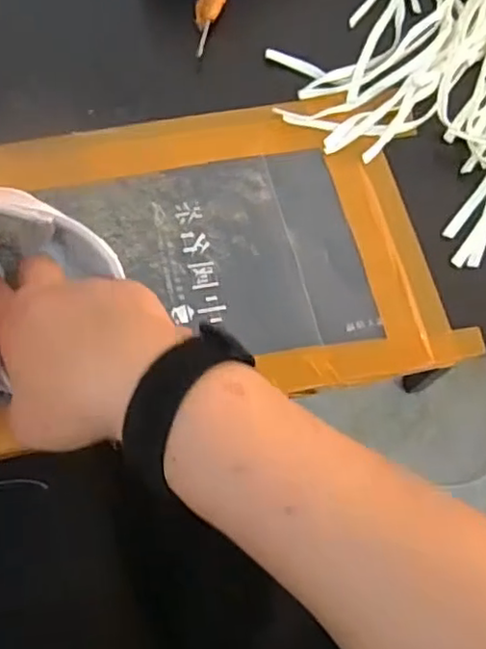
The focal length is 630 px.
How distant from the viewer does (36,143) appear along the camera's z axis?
39.9 centimetres

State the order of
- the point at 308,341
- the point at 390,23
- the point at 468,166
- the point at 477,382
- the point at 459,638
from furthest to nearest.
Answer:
the point at 477,382, the point at 390,23, the point at 468,166, the point at 308,341, the point at 459,638

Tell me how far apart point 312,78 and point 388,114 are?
0.196ft

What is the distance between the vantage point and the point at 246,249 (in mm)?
401

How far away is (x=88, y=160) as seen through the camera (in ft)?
1.344

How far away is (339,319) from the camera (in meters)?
0.392

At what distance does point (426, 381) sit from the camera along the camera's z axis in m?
1.181

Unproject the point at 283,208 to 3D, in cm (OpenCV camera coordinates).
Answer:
(2.5, -7.7, 41.9)

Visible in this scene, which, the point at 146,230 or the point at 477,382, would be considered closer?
the point at 146,230

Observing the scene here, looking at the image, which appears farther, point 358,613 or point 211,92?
point 211,92

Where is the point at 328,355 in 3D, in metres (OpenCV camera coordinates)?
(0.049, 0.018, 0.381)

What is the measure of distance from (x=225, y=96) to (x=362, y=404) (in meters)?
0.847

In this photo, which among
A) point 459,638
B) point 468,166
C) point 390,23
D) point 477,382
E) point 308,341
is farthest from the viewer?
point 477,382

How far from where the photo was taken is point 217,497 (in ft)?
0.770

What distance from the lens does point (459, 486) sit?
1152mm

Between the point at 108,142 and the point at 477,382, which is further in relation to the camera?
the point at 477,382

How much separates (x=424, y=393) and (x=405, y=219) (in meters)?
0.808

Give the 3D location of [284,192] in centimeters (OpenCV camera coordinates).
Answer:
(2.6, -8.9, 42.5)

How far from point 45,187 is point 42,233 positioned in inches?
2.37

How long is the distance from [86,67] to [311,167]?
301mm

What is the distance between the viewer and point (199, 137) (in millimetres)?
432

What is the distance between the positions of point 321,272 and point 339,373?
6.6cm

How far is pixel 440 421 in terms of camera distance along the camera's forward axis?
46.14 inches
